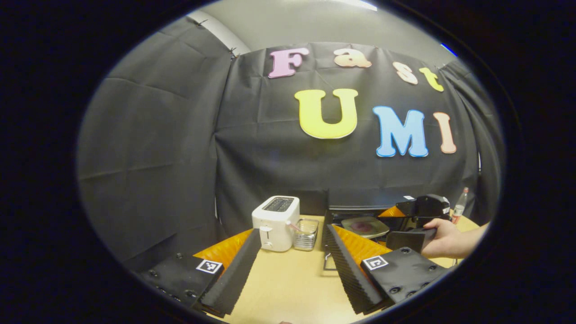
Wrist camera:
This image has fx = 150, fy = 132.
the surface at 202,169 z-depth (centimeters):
67.6
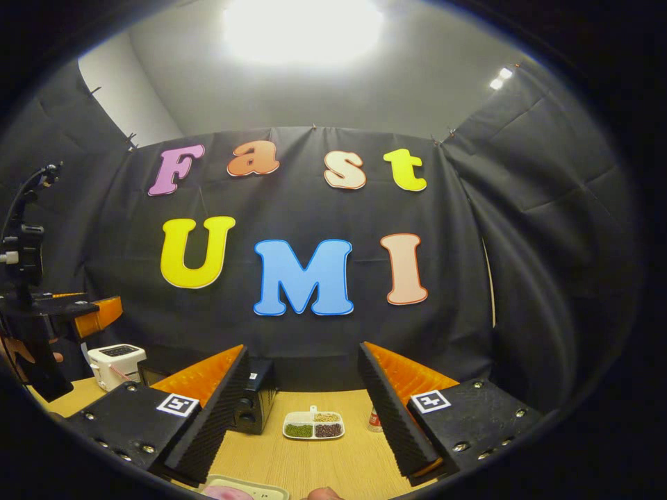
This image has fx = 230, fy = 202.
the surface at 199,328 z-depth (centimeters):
58.7
